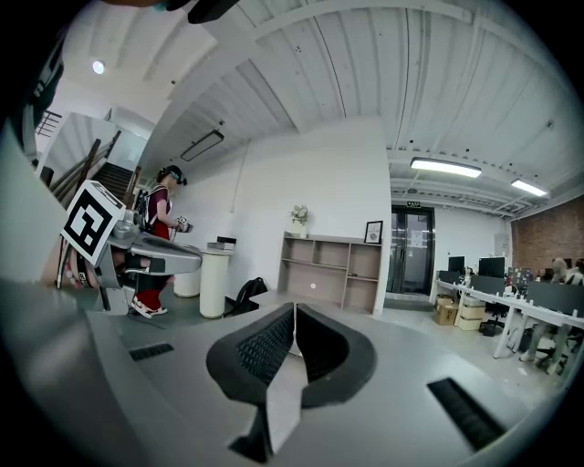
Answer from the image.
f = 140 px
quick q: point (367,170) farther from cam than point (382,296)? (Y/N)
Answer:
Y
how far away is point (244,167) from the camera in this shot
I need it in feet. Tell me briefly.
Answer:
It's roughly 6.5 feet from the lens.
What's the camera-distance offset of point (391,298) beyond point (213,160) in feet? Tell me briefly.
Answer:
Close to 1.9 feet.
